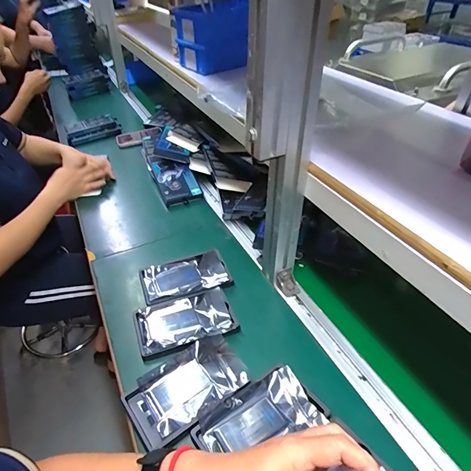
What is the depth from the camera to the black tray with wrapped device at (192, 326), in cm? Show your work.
Edge pixels: (137, 337), (229, 306)
Real size parallel to the image plane ≈ 16.0 cm
Size in the image = √((229 - 137)² + (337 - 306)²) = 97 px
Focal length ≈ 350 px
Depth = focal length · real size / size in the image = 350 · 16.0 / 97 = 57.7 cm
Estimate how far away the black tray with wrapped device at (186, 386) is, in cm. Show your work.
Edge pixels: (134, 426), (234, 352)
Real size parallel to the image plane ≈ 17.4 cm
Size in the image = √((234 - 134)² + (426 - 352)²) = 124 px
Depth = focal length · real size / size in the image = 350 · 17.4 / 124 = 49.1 cm
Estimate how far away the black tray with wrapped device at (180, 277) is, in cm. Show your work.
Edge pixels: (142, 288), (226, 266)
Real size parallel to the image plane ≈ 16.1 cm
Size in the image = √((226 - 142)² + (288 - 266)²) = 87 px
Depth = focal length · real size / size in the image = 350 · 16.1 / 87 = 64.8 cm
